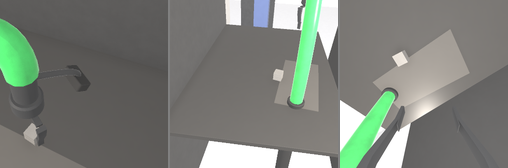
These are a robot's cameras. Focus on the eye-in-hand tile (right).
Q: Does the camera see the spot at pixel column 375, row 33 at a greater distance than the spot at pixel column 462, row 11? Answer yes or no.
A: Yes.
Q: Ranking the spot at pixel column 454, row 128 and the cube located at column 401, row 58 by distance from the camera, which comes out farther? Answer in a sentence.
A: Of the spot at pixel column 454, row 128 and the cube located at column 401, row 58, the more distant from the viewpoint is the spot at pixel column 454, row 128.
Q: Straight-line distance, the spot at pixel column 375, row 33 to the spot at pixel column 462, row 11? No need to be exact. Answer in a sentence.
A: Going straight from the spot at pixel column 375, row 33 to the spot at pixel column 462, row 11 covers 364 mm.
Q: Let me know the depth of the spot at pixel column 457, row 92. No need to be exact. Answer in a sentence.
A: Measured from the camera, the spot at pixel column 457, row 92 is 507 mm away.
